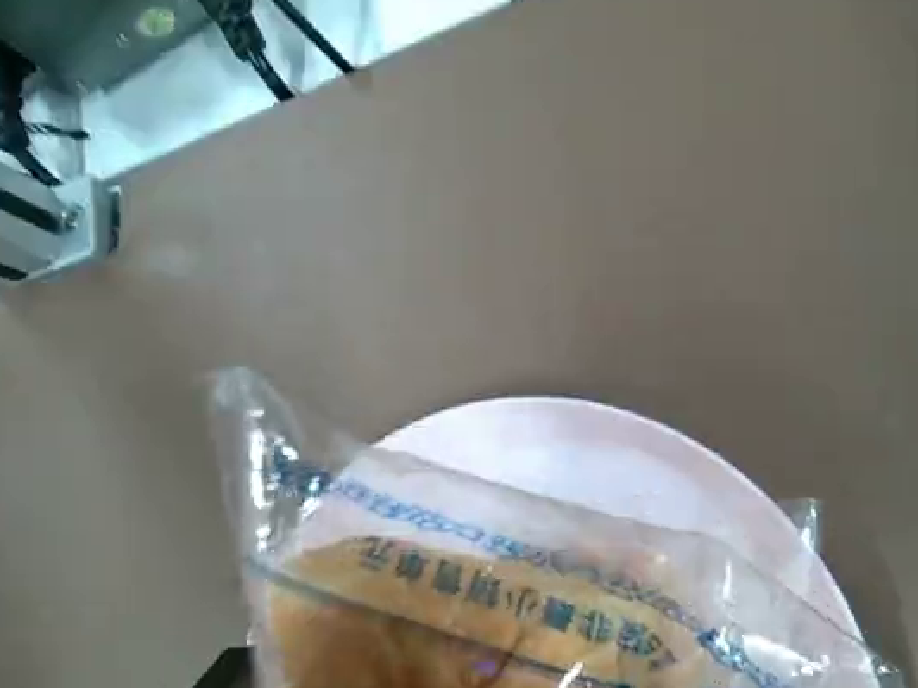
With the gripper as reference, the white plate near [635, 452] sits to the right.
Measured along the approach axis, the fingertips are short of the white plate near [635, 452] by 4 cm.
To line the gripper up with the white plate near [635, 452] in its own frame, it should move 5 cm right and 4 cm up.
